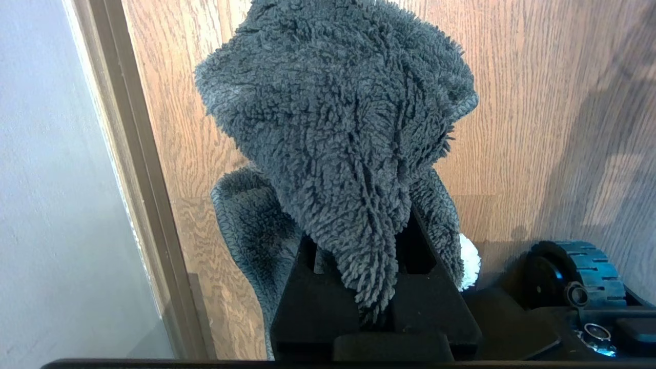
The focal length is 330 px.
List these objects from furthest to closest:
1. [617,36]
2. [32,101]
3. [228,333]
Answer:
[228,333] → [617,36] → [32,101]

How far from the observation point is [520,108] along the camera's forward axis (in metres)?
0.458

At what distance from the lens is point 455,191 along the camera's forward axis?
511 mm

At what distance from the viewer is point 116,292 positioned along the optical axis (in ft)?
1.410

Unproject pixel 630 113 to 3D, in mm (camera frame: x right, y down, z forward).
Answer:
(413, -102, 456)

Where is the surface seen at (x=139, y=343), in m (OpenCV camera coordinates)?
(-0.270, 0.221, 0.475)

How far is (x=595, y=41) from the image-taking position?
1.381 feet

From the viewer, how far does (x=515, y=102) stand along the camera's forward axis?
0.455 metres

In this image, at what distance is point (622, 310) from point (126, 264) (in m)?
0.610

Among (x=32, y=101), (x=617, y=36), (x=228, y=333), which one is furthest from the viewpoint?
(x=228, y=333)

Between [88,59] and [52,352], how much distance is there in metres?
0.311

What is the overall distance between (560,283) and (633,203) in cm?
19.7

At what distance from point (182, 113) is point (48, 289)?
25.4cm

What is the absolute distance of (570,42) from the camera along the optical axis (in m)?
0.422

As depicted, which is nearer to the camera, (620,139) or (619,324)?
(619,324)

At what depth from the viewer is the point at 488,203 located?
51.8cm

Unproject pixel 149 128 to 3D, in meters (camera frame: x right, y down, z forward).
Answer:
(-0.249, -0.083, 0.464)

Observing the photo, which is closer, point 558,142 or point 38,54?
point 38,54

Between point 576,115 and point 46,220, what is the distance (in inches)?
25.56

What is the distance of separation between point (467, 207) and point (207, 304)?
47.9cm

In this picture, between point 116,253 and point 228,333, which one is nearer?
point 116,253

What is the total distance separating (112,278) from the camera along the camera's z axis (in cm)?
42.1

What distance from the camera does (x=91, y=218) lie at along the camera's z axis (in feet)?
1.266
